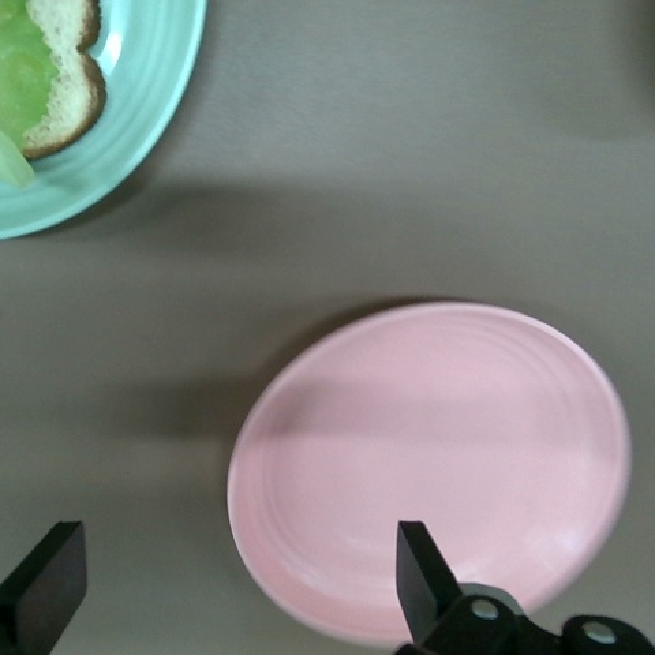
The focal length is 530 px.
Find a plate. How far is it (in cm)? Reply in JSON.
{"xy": [457, 416], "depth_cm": 26.8}
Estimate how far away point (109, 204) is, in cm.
22.9
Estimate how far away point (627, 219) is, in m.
0.24
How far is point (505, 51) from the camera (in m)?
0.22
